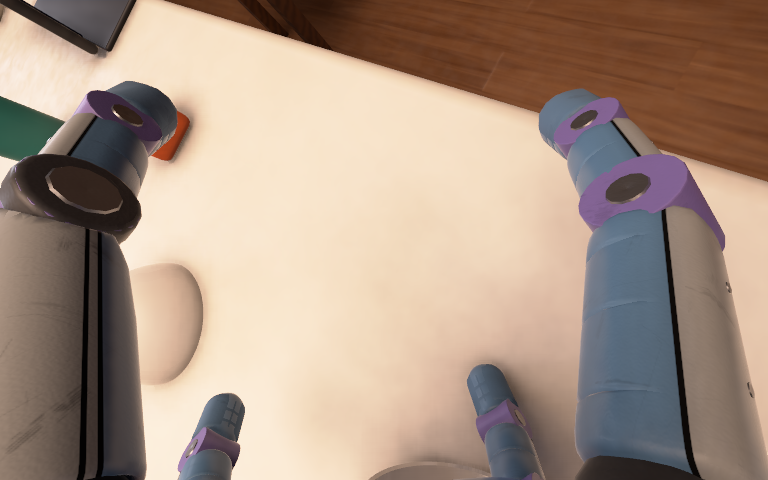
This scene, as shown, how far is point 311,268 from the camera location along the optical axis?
0.284m

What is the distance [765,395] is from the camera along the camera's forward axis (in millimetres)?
162

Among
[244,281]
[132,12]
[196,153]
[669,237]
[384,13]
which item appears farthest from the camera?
[384,13]

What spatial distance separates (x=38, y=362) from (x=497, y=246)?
0.701 feet

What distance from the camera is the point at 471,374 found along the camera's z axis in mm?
202

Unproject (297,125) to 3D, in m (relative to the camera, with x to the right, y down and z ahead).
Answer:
(-0.078, -0.103, 0.320)

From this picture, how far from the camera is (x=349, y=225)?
276 mm

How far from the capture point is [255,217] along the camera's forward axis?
1.053 ft

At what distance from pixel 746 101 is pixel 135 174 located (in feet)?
3.778

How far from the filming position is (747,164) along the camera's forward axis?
0.769 metres

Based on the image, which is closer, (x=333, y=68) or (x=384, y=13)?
(x=333, y=68)

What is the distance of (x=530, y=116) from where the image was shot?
234 millimetres

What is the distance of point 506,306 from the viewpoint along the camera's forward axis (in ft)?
0.710

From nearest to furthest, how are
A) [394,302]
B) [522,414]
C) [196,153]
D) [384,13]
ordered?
[522,414] < [394,302] < [196,153] < [384,13]

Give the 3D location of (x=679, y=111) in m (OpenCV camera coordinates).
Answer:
(0.698, -0.304, 0.840)

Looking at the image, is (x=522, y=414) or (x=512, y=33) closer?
(x=522, y=414)

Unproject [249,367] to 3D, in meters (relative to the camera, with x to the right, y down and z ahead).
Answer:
(-0.111, 0.105, 0.292)

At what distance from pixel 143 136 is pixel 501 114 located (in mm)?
211

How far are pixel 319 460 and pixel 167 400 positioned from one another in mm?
171

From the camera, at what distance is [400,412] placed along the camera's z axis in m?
0.232

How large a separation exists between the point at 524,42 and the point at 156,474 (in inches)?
48.30

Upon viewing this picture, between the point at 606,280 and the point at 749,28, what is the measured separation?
119.3 cm

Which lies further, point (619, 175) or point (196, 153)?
point (196, 153)
